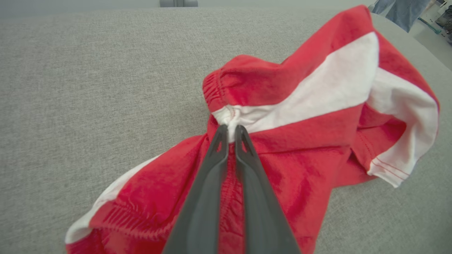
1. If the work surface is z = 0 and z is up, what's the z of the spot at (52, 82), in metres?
approximately 0.000 meters
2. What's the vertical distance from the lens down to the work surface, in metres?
approximately 0.135 meters
